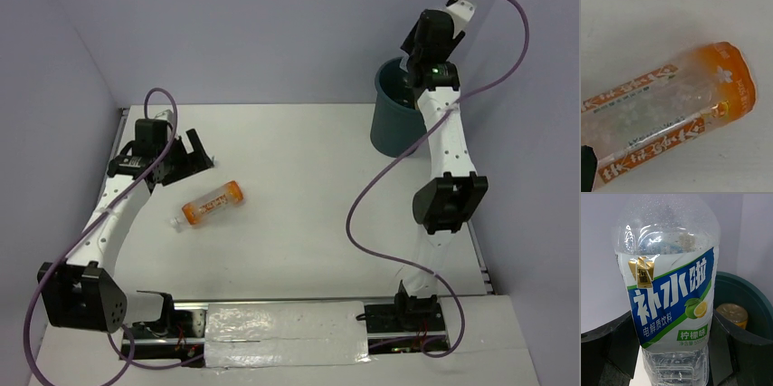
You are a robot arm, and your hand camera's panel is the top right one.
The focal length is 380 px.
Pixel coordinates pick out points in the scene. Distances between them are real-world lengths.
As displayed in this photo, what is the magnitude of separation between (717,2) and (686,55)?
0.215 ft

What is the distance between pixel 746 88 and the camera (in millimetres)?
280

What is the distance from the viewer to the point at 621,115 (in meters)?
0.266

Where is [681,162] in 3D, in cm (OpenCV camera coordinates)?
(0.5, 5.9, 34.2)

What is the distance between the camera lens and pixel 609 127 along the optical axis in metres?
0.263

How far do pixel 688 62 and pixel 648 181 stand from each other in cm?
11.5

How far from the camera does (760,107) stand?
35.8cm

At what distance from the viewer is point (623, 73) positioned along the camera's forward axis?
1.036ft

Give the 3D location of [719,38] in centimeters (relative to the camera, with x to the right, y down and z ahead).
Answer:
(3.7, -5.0, 33.6)

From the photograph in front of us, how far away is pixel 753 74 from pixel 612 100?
14.1 cm

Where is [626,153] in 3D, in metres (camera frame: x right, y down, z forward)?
(-0.034, 0.039, 0.263)

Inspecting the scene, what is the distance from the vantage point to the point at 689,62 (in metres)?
0.286

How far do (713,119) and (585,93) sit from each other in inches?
4.08

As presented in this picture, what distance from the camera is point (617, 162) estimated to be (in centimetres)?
26.5

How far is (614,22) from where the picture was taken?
30.9 cm

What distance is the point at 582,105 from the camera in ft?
0.914
